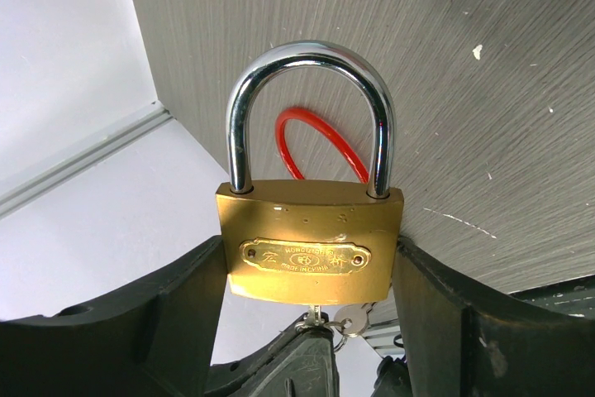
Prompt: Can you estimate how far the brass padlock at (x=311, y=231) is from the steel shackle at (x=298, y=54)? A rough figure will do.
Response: Approximately 58 mm

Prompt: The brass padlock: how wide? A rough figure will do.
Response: Approximately 54 mm

